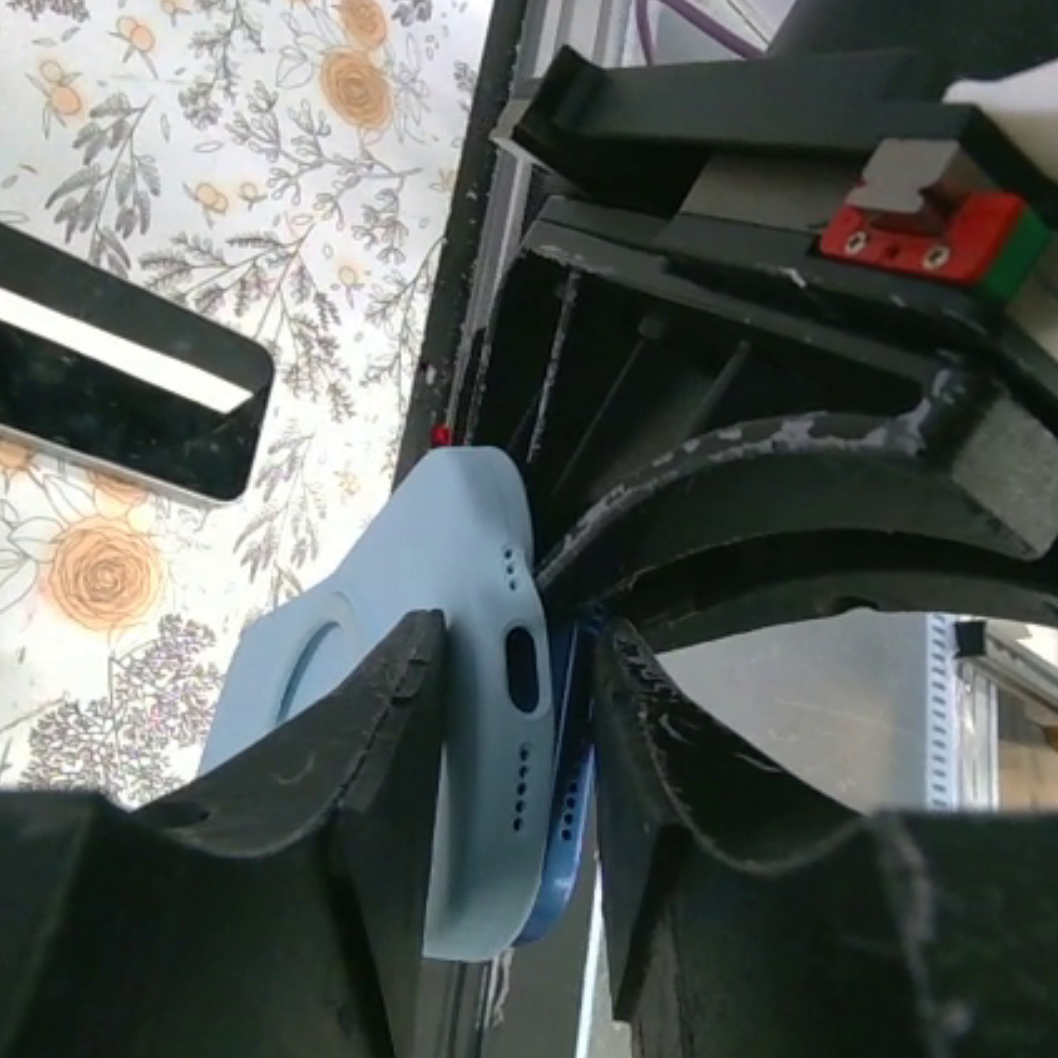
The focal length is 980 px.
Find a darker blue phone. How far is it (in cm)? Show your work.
Position in the image: (567, 643)
Edges: (545, 934), (583, 618)
Apparent size = √((583 - 545)² + (934 - 618)²) = 318 px
Real size ≈ 4.5 cm
Distance from the camera = focal length × real size / apparent size = 980 × 4.5 / 318 = 13.9 cm
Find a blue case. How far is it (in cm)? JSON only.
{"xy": [447, 547], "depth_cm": 14.3}
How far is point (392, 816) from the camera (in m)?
0.089
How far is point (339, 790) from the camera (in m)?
0.080
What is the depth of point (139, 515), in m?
0.356
